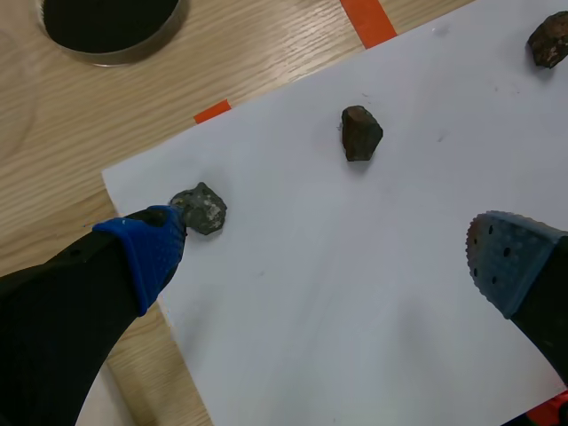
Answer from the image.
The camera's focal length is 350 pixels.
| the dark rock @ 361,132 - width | 2.1 centimeters |
